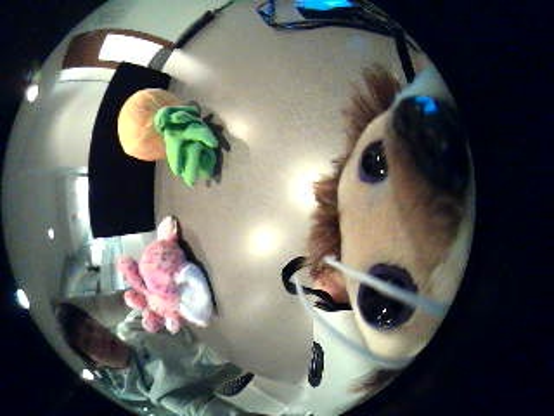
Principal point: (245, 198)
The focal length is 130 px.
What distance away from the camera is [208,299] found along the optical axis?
12.9 cm

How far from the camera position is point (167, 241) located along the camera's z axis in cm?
15.4

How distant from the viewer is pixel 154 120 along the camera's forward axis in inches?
4.04

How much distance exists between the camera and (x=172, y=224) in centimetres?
17.6

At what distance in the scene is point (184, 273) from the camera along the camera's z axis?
13.1 cm

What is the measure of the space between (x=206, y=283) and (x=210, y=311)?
37 mm

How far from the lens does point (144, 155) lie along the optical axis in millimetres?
132

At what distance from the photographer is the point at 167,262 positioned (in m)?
0.13

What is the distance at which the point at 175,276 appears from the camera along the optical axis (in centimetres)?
12.5

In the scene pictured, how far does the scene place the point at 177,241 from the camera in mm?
176

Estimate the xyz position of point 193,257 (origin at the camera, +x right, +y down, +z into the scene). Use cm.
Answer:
(-6.7, 7.5, 15.6)

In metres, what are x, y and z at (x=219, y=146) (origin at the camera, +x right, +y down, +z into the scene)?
(-0.025, -0.049, 0.119)

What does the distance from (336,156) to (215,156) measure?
0.323ft

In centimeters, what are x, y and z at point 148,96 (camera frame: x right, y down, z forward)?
(-10.8, -11.4, 10.2)

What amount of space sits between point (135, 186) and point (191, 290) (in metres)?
0.23
